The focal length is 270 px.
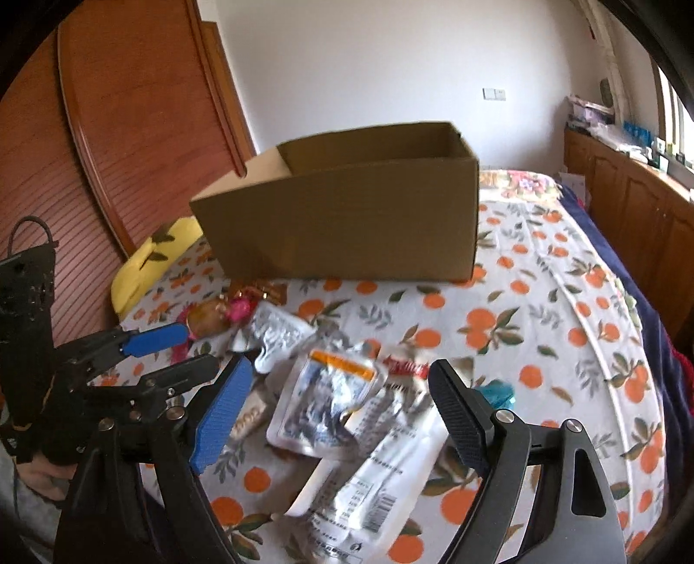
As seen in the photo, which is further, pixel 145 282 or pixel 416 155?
pixel 145 282

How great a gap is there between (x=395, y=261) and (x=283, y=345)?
0.13m

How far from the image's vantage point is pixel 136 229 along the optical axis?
2.170 feet

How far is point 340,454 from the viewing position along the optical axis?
140 mm

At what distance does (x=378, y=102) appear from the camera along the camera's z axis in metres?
1.57

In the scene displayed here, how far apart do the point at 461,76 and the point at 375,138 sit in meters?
1.69

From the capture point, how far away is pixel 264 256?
0.965ft

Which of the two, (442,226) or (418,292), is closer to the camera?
(442,226)

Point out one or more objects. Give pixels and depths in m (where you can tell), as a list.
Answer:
- teal sweet (499,393): 0.150 m
- wooden panel wall (130,130)

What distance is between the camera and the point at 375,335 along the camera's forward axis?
0.733ft

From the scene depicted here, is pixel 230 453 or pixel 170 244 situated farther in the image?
pixel 170 244

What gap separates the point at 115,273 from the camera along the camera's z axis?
619 mm

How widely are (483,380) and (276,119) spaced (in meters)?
2.27

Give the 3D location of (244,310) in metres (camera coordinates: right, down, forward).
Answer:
(-0.097, 0.024, 0.260)

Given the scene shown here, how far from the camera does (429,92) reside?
1.42 meters

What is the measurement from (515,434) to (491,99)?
6.892 ft

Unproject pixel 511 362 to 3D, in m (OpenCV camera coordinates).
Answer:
(0.131, 0.058, 0.168)

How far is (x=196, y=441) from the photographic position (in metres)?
0.06
